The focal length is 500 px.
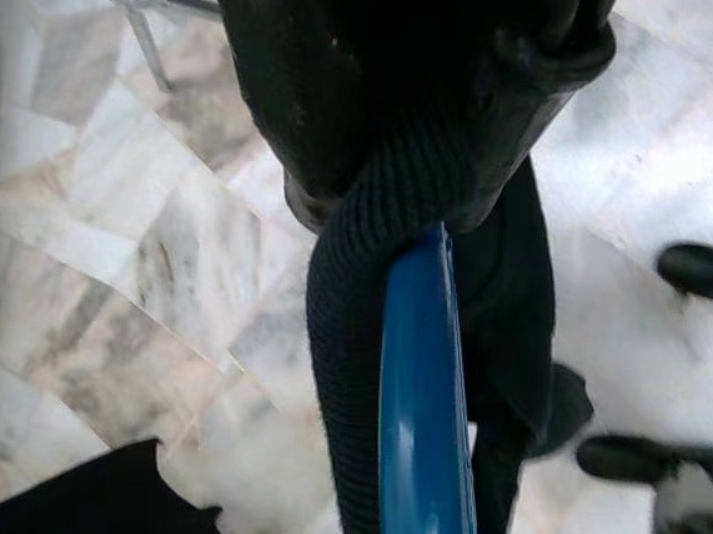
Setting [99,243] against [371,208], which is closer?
[371,208]

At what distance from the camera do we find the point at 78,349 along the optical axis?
1094mm

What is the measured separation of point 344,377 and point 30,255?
4.336 ft

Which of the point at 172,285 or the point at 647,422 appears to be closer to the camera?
the point at 647,422

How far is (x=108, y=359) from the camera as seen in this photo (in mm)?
1065

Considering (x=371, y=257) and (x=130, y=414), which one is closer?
(x=371, y=257)

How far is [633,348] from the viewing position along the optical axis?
71.5 cm

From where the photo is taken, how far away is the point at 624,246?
72.9 cm

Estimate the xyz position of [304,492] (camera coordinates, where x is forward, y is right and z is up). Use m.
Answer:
(0.907, -0.096, -0.414)

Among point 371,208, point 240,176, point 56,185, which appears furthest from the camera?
point 56,185

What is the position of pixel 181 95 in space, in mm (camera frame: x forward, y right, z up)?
(1023, -362, 356)

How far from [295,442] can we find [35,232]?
79.4cm

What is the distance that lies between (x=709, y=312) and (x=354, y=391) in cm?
78.0

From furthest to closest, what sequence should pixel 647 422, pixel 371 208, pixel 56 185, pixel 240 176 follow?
pixel 56 185
pixel 240 176
pixel 647 422
pixel 371 208

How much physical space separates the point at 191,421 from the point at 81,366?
310mm

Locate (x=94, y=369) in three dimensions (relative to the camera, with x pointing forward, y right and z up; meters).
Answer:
(1.077, -0.575, -0.226)

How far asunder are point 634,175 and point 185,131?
82.4 centimetres

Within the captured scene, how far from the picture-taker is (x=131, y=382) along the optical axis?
3.415ft

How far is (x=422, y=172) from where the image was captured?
0.213ft

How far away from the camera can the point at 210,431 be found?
0.97 m

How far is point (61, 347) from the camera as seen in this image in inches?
43.74

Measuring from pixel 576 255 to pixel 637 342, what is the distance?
15.0cm

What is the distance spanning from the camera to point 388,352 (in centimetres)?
6.8
